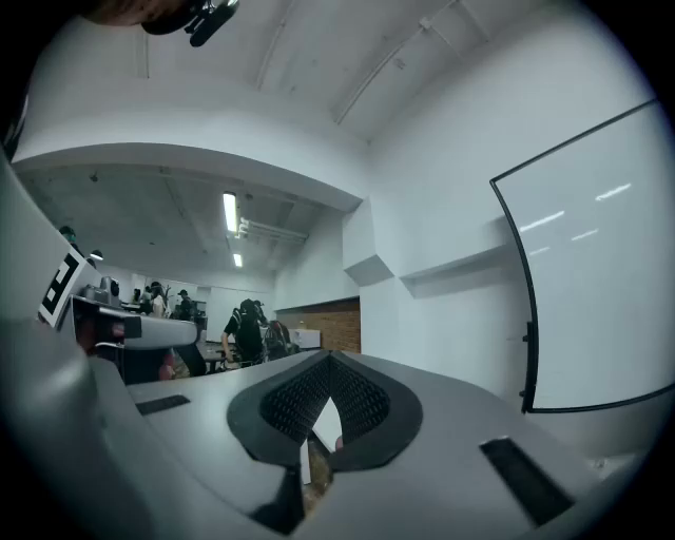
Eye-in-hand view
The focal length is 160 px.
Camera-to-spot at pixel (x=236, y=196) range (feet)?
7.2 ft
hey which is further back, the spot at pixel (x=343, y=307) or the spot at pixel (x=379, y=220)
The spot at pixel (x=343, y=307)
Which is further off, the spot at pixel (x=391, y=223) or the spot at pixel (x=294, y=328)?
The spot at pixel (x=294, y=328)
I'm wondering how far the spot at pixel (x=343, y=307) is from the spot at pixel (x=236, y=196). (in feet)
7.8 ft
